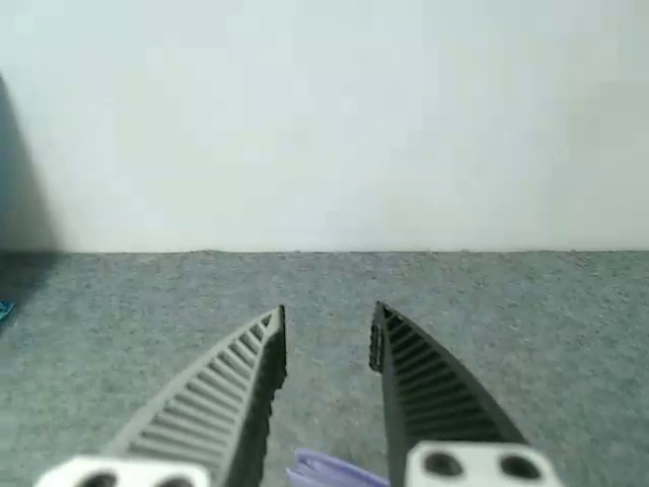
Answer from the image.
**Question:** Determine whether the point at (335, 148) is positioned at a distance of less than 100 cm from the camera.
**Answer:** yes

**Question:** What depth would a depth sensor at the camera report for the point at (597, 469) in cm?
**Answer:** The point at (597, 469) sits about 36.3 cm away.

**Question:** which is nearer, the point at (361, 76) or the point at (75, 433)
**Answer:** That's the point at (75, 433).

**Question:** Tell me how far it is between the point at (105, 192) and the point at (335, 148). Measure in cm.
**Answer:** It comes to 25.0 cm.

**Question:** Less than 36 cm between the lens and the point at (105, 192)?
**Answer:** no

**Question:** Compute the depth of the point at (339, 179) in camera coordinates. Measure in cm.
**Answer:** I'd say 50.8 cm.

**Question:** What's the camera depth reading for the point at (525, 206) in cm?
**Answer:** About 54.6 cm.

